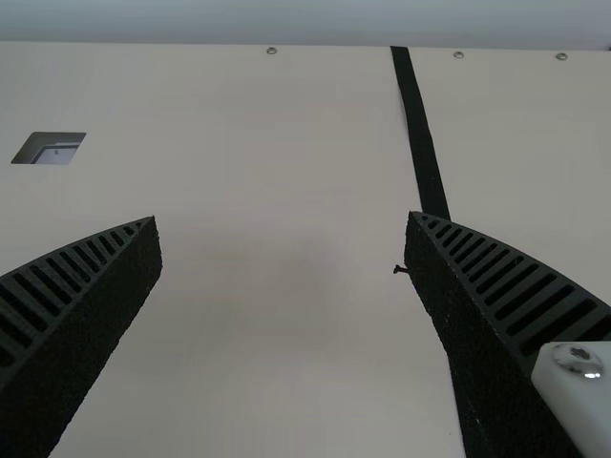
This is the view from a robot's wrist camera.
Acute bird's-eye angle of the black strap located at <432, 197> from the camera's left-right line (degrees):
88
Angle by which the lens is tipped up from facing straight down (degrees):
37
